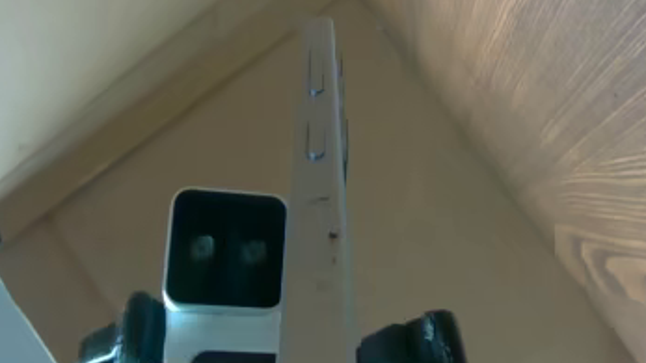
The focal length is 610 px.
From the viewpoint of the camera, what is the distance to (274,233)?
0.216 meters

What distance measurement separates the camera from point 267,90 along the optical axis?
2.983 ft

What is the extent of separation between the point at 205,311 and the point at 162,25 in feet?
2.474

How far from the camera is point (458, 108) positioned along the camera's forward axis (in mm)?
771

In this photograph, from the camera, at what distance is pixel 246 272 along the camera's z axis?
8.25 inches

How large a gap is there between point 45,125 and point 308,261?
919mm

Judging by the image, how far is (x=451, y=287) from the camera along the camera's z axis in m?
0.813

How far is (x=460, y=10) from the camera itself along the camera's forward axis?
20.42 inches

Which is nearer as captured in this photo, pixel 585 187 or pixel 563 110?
pixel 563 110

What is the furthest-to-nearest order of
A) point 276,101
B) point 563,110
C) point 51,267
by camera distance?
point 51,267 > point 276,101 > point 563,110

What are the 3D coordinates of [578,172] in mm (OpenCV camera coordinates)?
(214, -8, 512)

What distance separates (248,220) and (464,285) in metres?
0.645

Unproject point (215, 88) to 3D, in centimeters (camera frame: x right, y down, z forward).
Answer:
(-16.6, -14.3, 92.6)

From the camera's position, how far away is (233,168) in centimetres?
91.1

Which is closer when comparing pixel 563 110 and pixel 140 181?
pixel 563 110

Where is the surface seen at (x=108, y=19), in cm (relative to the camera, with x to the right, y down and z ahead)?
(-28.2, -21.3, 78.7)

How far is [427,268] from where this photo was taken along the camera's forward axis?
0.819 m

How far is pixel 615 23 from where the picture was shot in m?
0.309

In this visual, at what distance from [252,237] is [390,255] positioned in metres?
0.629

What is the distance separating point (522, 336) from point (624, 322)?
131mm

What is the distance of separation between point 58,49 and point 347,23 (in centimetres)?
39.5

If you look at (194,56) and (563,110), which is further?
(194,56)

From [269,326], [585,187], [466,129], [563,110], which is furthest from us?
[466,129]
